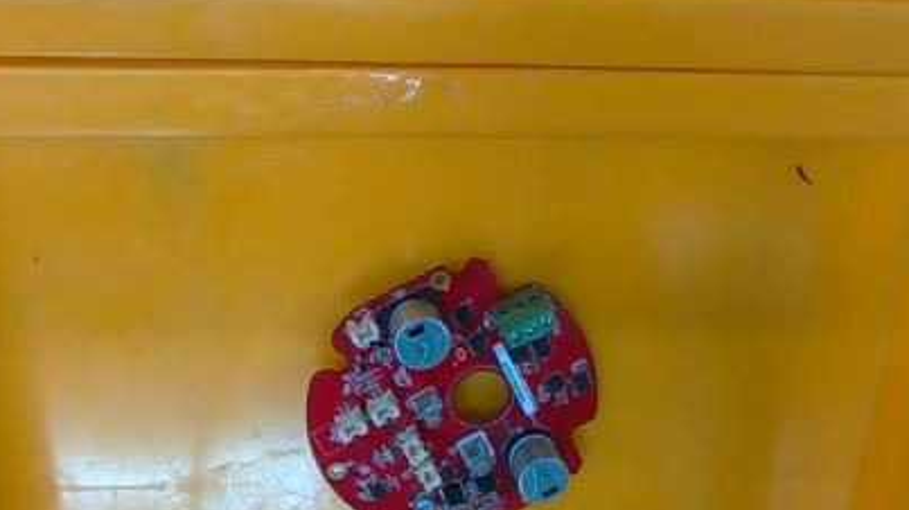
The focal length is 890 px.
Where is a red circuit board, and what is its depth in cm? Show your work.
Pixel: (380, 436)
Endpoints: (333, 484), (568, 317)
Size in the image = √((568 - 333)² + (484 - 317)²) = 288 px
Actual size ≈ 9.0 cm
Distance = focal length × actual size / size in the image = 890 × 9.0 / 288 = 27.8 cm
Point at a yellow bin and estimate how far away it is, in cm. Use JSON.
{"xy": [779, 71], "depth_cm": 18.9}
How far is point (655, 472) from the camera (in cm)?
30.6
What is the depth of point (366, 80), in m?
0.182
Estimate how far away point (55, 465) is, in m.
0.285
